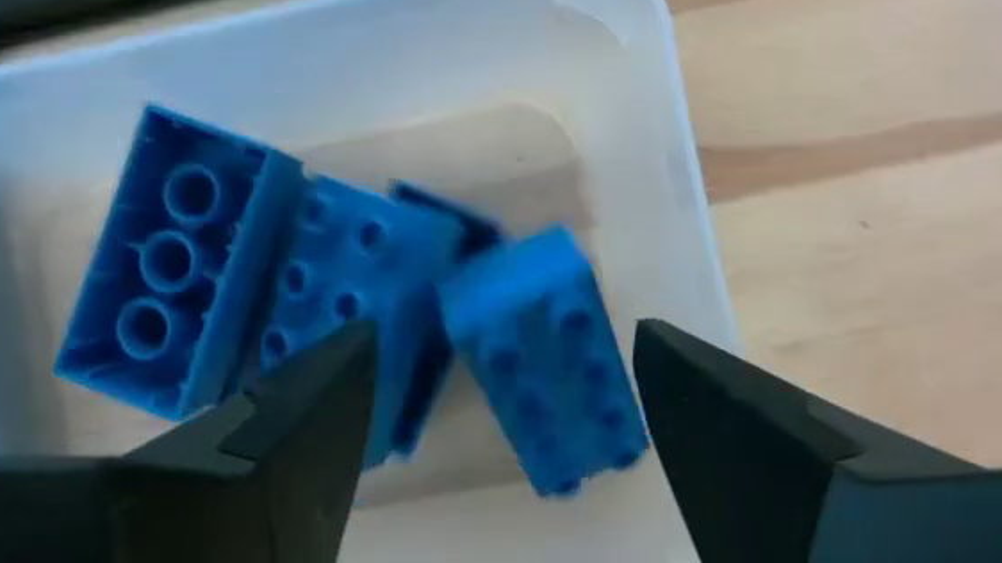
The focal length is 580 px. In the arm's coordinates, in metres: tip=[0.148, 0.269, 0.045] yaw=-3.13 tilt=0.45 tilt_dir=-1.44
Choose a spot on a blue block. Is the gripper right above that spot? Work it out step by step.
Blue block: at (541, 359)
Where the gripper would land: (516, 346)
Offset right in the picture ≈ 0.005 m
Offset up in the picture ≈ -0.002 m
Picture right, in the arm's axes = (cos(yaw), sin(yaw)) = (cos(-3.13), sin(-3.13)) = (-1.000, -0.012)
Picture up, in the arm's axes = (-sin(yaw), cos(yaw)) = (0.012, -1.000)
Move = offset right × picture right + offset up × picture up = 0.005 × (-1.000, -0.012) + (-0.002) × (0.012, -1.000) = (-0.005, 0.002) m
Goal = tip + move = (0.148, 0.269) + (-0.005, 0.002) = (0.143, 0.271) m
Distance to move = √((-0.005)² + 0.002²) = 0.005 m
Lined up (within 0.02 m)? 0.005 < 0.02, so yes
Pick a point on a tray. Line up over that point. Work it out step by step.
Tray: at (639, 134)
Where the gripper would land: (516, 346)
Offset right in the picture ≈ 0.038 m
Offset up in the picture ≈ 0.058 m
Picture right, in the arm's axes = (cos(yaw), sin(yaw)) = (cos(-3.13), sin(-3.13)) = (-1.000, -0.012)
Picture up, in the arm's axes = (-sin(yaw), cos(yaw)) = (0.012, -1.000)
Move = offset right × picture right + offset up × picture up = 0.038 × (-1.000, -0.012) + 0.058 × (0.012, -1.000) = (-0.037, -0.058) m
Goal = tip + move = (0.148, 0.269) + (-0.037, -0.058) = (0.111, 0.211) m
Distance to move = √((-0.037)² + (-0.058)²) = 0.069 m
Lined up before moving (within 0.02 m)? 0.069 ≥ 0.02, so no
